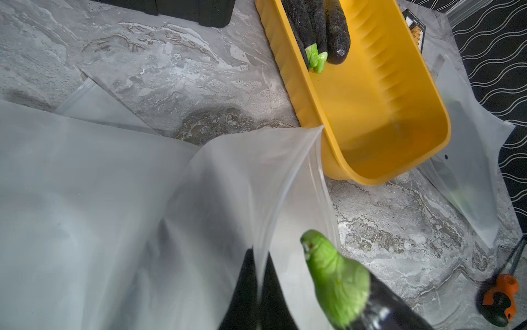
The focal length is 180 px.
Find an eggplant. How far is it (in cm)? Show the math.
Location: (339, 43)
Opposite edges: (326, 32), (348, 31)
Size in pixels = √((348 − 326)² + (32 − 31)²) = 22 px
Real size ≈ 3.6 cm
Depth = focal length × real size / size in pixels = 180 × 3.6 / 22 = 29.5 cm
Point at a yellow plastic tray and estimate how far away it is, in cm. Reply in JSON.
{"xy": [374, 99], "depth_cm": 35.4}
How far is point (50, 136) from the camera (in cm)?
18.6
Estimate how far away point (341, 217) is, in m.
0.278
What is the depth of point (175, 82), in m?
0.240
